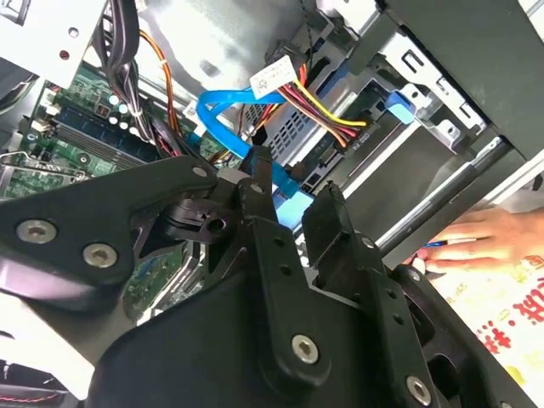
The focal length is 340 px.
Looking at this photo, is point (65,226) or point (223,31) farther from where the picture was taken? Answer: point (223,31)
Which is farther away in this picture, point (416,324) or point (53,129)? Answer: point (53,129)
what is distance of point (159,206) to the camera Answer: 8.9 cm
